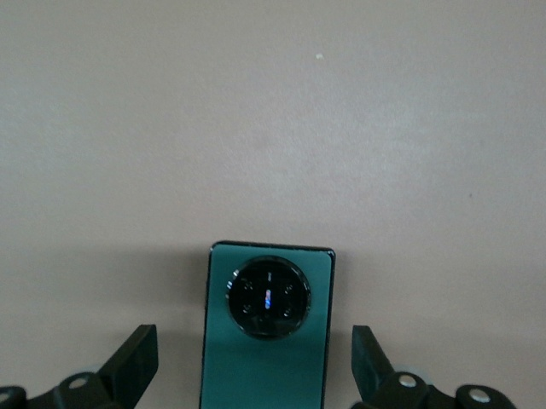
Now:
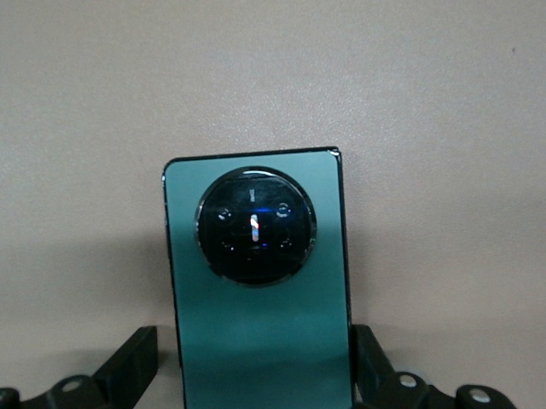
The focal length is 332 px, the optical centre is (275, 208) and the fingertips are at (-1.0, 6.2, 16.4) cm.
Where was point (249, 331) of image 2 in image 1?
[253, 369]
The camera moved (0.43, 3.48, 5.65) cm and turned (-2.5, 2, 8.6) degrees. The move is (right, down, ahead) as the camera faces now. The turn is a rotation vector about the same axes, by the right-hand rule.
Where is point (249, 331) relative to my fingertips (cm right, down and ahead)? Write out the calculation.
Same point in image 1: (253, 369)
Lens distortion: small, but the shift is too small to rely on once the turn is undone
Depth by eye ≈ 13.1 cm
Right of the camera = (x - centre x) * depth / focal length = (249 - 275) * 13.1 / 332 = -1.0 cm
Down from the camera = (y - centre y) * depth / focal length = (331 - 208) * 13.1 / 332 = 4.9 cm
From the fingertips = (right, down, depth) - fingertips = (-1.0, 4.9, 13.1) - (-1.0, 6.2, 16.4) = (0.0, -1.3, -3.3) cm
Is that point where the fingertips would close? maybe
